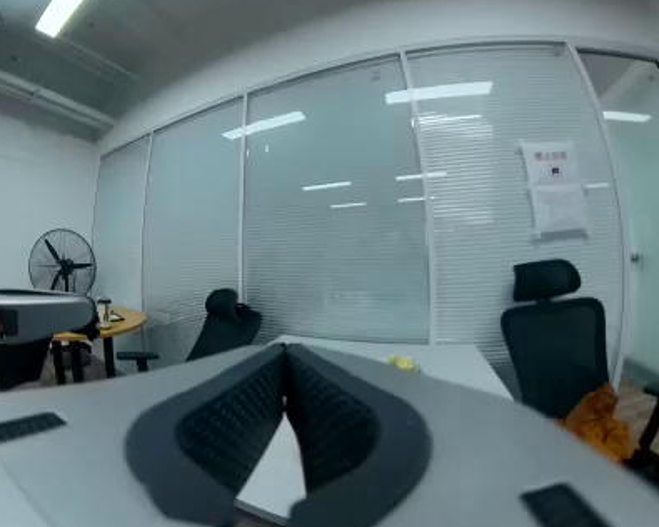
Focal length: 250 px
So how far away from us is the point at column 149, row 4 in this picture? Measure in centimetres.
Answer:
about 129.1 centimetres
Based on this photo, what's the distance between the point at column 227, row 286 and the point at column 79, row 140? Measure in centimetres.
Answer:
about 286.6 centimetres
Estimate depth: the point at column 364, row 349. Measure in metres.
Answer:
about 1.241 metres
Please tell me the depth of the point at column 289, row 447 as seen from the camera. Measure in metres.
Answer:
about 0.557 metres
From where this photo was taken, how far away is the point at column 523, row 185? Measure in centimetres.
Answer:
about 109.2 centimetres
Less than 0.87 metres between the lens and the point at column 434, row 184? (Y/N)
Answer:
N
